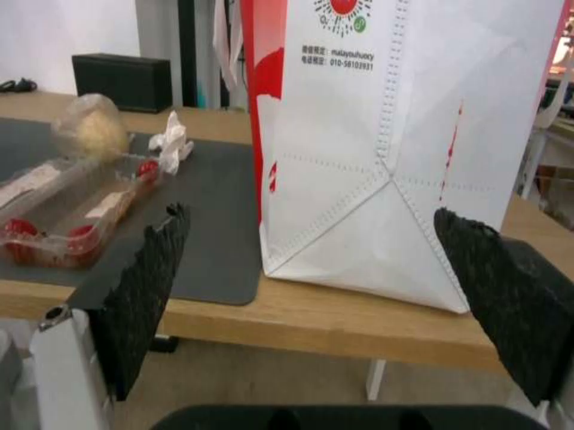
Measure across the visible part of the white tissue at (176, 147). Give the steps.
Real size ≈ 5.9 cm
Endpoints: (160, 134), (187, 156)
Size in the image = √((187 - 160)² + (156 - 134)²) = 35 px
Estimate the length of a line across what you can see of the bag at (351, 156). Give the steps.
Real size ≈ 22.4 cm
Endpoints: (255, 156), (521, 156)
Size in the image = 521 - 255 = 266 px
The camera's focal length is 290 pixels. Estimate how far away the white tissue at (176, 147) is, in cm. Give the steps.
Depth = focal length × real size / size in the image = 290 × 5.9 / 35 = 48.9 cm
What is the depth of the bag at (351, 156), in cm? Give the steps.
Depth = focal length × real size / size in the image = 290 × 22.4 / 266 = 24.4 cm
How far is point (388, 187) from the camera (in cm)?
24.2
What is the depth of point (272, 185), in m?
0.271
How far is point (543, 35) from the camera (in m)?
0.203
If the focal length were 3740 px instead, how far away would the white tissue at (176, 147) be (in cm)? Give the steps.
Depth = focal length × real size / size in the image = 3740 × 5.9 / 35 = 630.5 cm
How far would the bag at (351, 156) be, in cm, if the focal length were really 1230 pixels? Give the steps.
Depth = focal length × real size / size in the image = 1230 × 22.4 / 266 = 103.6 cm
